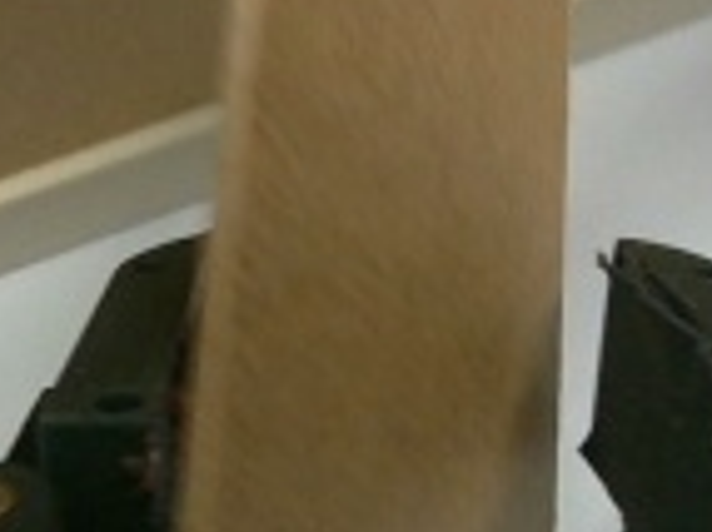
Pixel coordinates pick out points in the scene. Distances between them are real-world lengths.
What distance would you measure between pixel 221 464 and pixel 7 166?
0.421 feet

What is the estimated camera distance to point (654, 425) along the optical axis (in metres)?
0.09

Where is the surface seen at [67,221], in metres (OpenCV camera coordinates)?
(-0.053, -0.008, 0.195)

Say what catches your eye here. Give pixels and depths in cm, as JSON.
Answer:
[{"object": "stand", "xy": [385, 320], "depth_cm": 7.8}]

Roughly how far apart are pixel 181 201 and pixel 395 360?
13.0 centimetres

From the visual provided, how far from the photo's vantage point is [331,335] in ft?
0.24

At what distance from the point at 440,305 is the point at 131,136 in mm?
115

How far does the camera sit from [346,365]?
0.07 m

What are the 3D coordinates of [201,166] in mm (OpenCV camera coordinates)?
(-28, -18, 196)

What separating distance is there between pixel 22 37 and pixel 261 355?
107 mm

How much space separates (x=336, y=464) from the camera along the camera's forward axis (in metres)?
0.07

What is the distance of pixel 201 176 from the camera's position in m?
0.20

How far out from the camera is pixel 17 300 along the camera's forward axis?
0.20 meters

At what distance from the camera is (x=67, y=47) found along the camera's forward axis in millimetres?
164

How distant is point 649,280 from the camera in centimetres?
9.1
